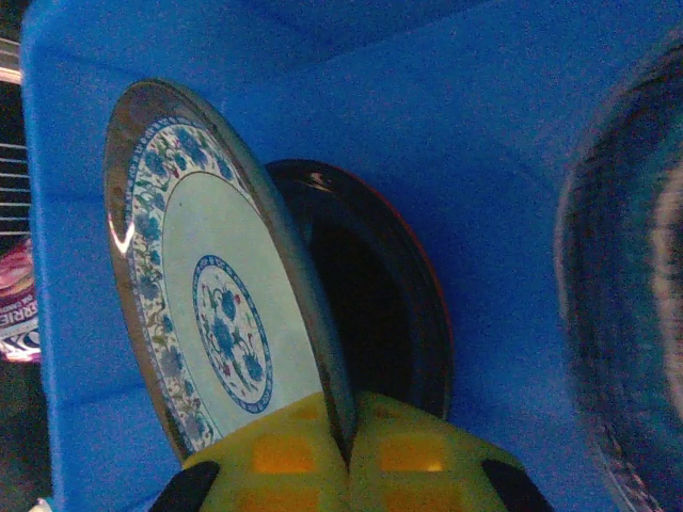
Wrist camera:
In the approach direction, what's the distance between the fingertips and the glossy cream floral plate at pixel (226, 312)? No need to be exact.
Answer:
0.05m
Is the glossy cream floral plate within 0.02m of the gripper's line of approach? (Y/N)
Answer:
N
